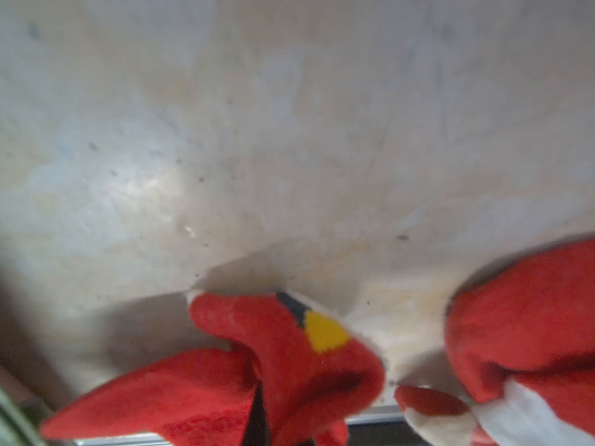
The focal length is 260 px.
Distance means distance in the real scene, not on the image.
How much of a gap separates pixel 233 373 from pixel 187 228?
50mm

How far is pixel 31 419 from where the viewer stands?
8.1 cm

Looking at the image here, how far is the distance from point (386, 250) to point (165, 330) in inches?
2.81

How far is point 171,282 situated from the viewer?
2.67 inches

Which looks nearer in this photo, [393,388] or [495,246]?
[495,246]

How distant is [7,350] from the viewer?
7.8 centimetres

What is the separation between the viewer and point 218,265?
66 millimetres

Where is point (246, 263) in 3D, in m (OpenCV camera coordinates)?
(-0.014, 0.010, 0.067)

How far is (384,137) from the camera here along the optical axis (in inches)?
2.04

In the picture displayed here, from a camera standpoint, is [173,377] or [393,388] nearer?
[173,377]

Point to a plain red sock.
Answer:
[294, 354]

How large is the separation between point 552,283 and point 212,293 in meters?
0.093

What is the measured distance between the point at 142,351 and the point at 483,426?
120mm

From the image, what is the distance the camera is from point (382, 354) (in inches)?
3.88

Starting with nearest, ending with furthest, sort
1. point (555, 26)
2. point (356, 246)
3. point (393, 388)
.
point (555, 26) → point (356, 246) → point (393, 388)

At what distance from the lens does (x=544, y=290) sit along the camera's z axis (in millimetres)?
75

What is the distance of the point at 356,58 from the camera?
0.146ft

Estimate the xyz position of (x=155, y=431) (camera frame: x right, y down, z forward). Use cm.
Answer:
(-5.3, 7.3, 8.9)
